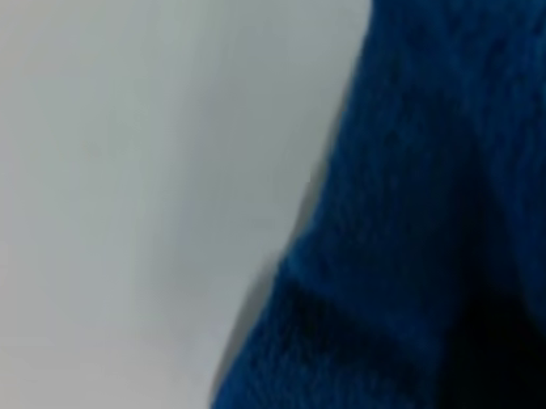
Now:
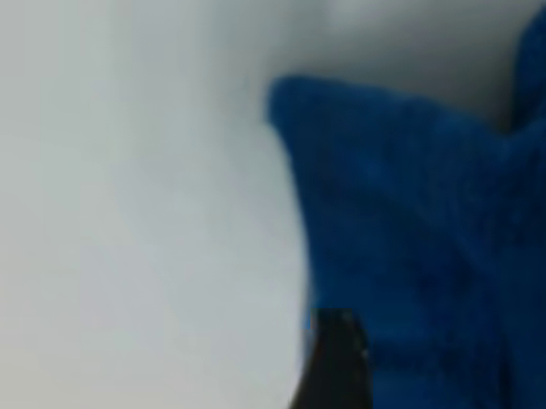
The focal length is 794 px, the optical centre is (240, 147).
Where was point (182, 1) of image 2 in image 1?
out of view
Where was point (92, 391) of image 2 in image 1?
out of view
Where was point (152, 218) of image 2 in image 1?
out of view
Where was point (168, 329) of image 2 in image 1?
out of view
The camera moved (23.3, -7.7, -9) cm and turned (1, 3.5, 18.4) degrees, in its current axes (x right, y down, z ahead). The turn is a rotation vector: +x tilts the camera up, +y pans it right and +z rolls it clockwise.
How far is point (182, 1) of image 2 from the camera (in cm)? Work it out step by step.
Match in image 1: out of view, so can't triangulate
Depth by eye ~ 17.2 cm
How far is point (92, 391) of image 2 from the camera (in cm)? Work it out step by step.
Match in image 1: out of view, so can't triangulate
Depth by eye ~ 21.9 cm
